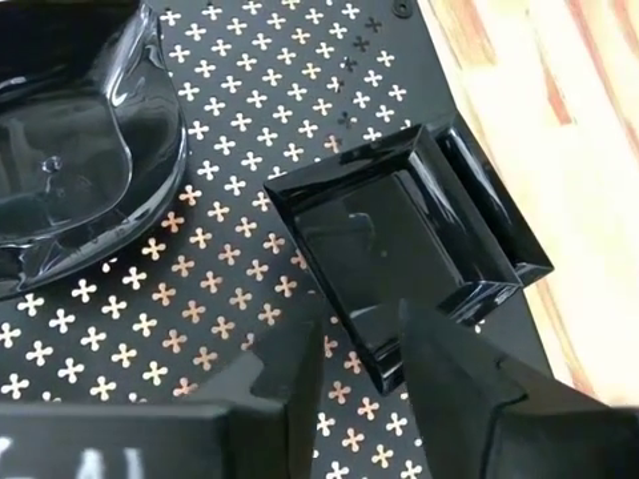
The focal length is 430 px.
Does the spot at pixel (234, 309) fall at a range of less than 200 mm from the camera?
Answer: yes
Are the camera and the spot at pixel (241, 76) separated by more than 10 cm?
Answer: yes
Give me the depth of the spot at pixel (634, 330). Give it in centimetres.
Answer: 31.7
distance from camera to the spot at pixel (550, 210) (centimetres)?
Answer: 33.2
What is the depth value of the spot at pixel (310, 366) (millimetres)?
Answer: 75
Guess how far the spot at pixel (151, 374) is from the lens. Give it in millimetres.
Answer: 139
